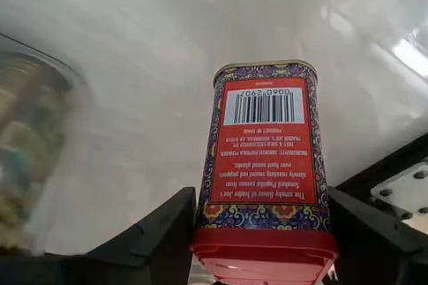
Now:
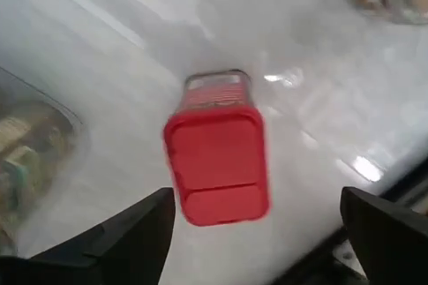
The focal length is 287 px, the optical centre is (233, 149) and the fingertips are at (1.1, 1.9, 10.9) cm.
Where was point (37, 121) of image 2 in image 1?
[22, 85]
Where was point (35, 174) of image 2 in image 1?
[37, 147]
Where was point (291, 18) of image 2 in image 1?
out of view
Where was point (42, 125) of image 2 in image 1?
[30, 89]
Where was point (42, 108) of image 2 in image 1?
[25, 65]
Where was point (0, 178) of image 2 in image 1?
out of view
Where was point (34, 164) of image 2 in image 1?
[32, 139]
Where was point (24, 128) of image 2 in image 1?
[8, 98]
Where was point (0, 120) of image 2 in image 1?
out of view
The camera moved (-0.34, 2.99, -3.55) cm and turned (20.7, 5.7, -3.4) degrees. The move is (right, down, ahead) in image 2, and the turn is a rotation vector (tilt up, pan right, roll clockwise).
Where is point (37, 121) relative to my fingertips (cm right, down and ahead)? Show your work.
Same point in image 1: (22, 85)
Lens distortion: small
Without the rotation = (22, 85) rotated by (-20.7, -5.7, 3.4) degrees = (-18, 175)
Disparity in x = -18 − 37 = -55 px
Pixels from centre = -18 − 233 = -251 px
Depth = (focal length × move right − pixels from centre × move ahead) ÷ disparity = (287 × (-0.34) − (-251) × (-3.55)) ÷ (-55) = (-97.58 − 891.05) ÷ (-55) = -988.63 ÷ (-55) = 18.0 cm
Right of the camera ≈ -12.5 cm
Down from the camera ≈ -1.8 cm
Offset = (right, down, depth) − fingertips = (-12.5, -1.8, 18.0) − (1.1, 1.9, 10.9) = (-13.6, -3.7, 7.1) cm
Between the fingers? no
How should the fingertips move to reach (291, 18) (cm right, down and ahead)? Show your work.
Same point in image 1: out of view, so can't triangulate
Estimated depth ≈ 18.6 cm
Right of the camera = (x − centre x) × depth ÷ focal length = (291 − 233) × 18.6 ÷ 287 = 3.8 cm
Down from the camera = (y − centre y) × depth ÷ focal length = (18 − 149) × 18.6 ÷ 287 = -8.5 cm
Offset = (right, down, depth) − fingertips = (3.8, -8.5, 18.6) − (1.1, 1.9, 10.9) = (2.7, -10.4, 7.7) cm
Between the fingers? no
